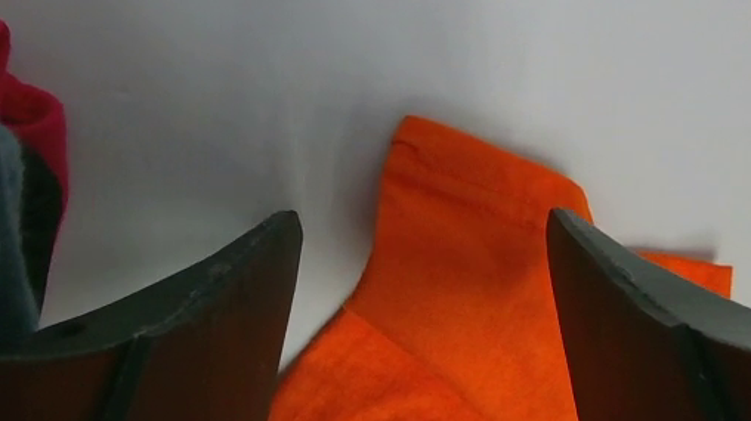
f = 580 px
Which direction and how far sideways to align the fingertips with the orange cloth at [427, 398] in metres? Return JSON. Positive means left. -> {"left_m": -0.004}
i need the depth for the orange cloth at [427, 398]
(in metres) Return JSON. -> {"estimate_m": 0.179}
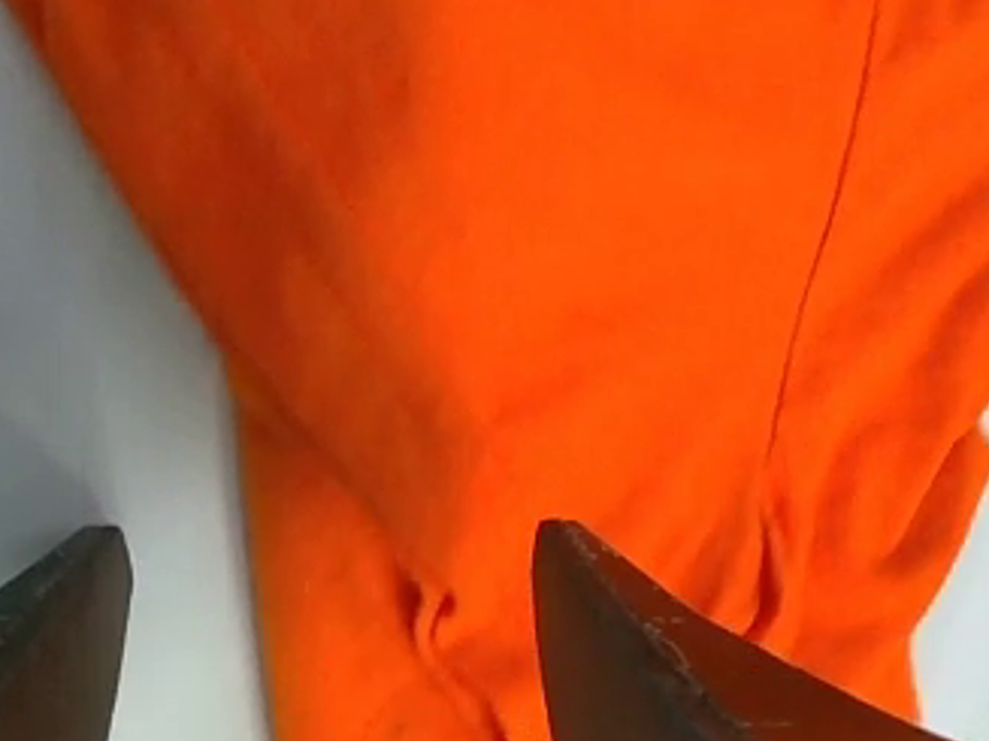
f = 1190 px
Which direction and how far sideways to align the fingertips with the orange cloth at [570, 58] in metres? Return JSON. Positive means left. -> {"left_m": -0.035}
i need the depth for the orange cloth at [570, 58]
(in metres) Return JSON. -> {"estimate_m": 0.165}
